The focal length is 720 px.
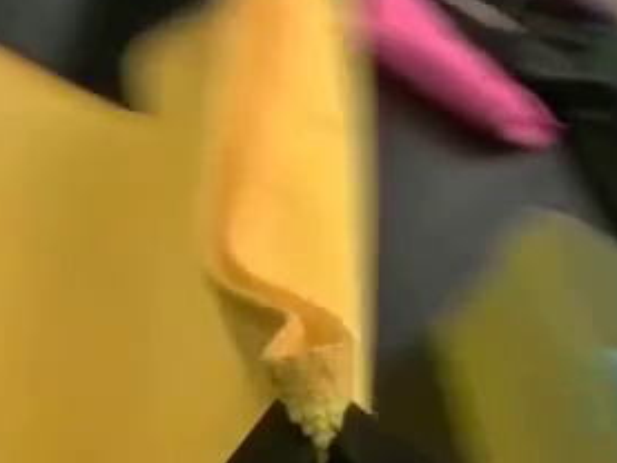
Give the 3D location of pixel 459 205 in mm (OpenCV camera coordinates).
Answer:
(88, -14, 441)

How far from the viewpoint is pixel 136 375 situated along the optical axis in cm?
21.0

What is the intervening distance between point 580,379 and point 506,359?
0.038m

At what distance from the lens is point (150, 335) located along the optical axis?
22.2 cm

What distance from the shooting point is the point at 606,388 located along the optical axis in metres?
0.237

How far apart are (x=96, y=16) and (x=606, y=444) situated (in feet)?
0.914

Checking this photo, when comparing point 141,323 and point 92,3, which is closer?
point 141,323

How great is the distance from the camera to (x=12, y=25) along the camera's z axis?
297 millimetres

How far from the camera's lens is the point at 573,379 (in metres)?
0.247

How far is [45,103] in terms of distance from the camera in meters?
0.274

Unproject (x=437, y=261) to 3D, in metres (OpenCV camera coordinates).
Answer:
(0.065, 0.016, 0.379)

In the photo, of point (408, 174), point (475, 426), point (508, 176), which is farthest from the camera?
point (508, 176)

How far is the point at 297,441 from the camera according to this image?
86 millimetres

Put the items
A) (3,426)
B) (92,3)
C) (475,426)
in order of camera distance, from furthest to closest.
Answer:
(92,3)
(475,426)
(3,426)

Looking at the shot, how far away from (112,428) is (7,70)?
0.155 metres

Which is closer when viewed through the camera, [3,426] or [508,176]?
[3,426]

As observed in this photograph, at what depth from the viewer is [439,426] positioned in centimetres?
28.7

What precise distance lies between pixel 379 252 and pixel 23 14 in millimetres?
191

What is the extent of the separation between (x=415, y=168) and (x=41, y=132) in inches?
9.38

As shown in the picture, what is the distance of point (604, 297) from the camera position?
1.019ft

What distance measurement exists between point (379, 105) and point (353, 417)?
393mm

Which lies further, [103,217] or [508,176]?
[508,176]

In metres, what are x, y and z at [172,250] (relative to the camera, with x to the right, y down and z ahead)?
(-0.049, 0.007, 0.256)
